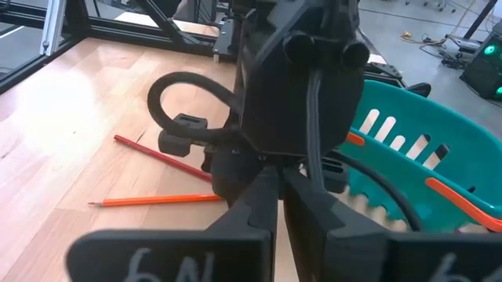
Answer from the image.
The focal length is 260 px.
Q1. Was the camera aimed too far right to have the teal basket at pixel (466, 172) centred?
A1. no

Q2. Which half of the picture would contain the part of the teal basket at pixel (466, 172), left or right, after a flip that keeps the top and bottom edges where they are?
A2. left

